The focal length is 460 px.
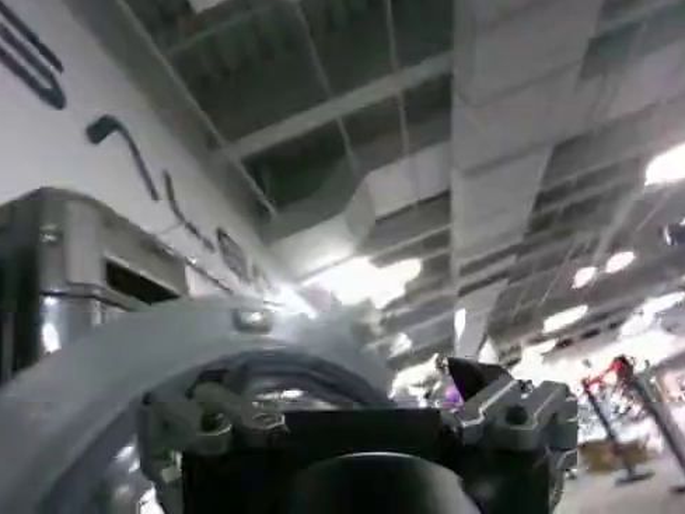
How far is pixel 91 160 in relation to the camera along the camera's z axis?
239.2 centimetres

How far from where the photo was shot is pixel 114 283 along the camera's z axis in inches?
20.70

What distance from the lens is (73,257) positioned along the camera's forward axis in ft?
1.61

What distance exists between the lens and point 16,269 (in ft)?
1.51

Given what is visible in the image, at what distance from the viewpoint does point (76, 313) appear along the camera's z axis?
1.513 feet

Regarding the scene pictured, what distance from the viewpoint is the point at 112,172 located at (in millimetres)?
2562

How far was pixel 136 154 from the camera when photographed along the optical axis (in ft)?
9.80

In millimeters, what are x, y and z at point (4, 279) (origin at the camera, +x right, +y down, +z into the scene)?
(-342, 23, 454)

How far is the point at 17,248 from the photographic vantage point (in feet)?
1.54

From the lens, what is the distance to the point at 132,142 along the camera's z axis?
2.99 metres

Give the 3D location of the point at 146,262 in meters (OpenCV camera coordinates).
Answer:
(-0.258, 0.007, 0.597)
